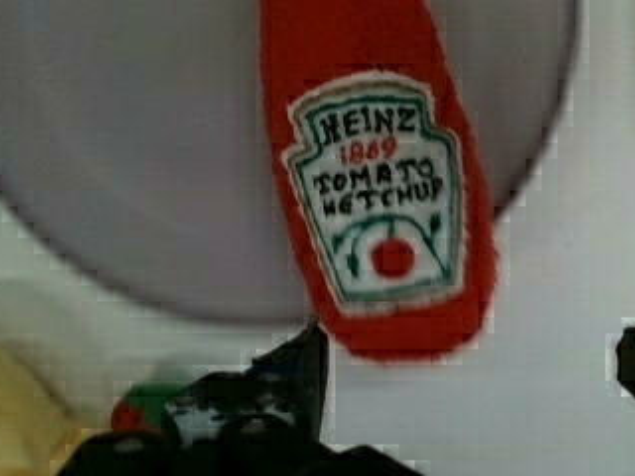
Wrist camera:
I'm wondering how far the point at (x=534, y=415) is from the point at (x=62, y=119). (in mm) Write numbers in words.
two hundred nineteen millimetres
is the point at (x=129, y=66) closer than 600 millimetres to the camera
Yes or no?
yes
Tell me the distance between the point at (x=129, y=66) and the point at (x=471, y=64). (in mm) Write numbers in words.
one hundred forty millimetres
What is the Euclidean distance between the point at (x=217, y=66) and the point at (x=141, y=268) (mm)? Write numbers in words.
eighty-seven millimetres
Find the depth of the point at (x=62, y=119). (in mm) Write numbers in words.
two hundred fifty-four millimetres
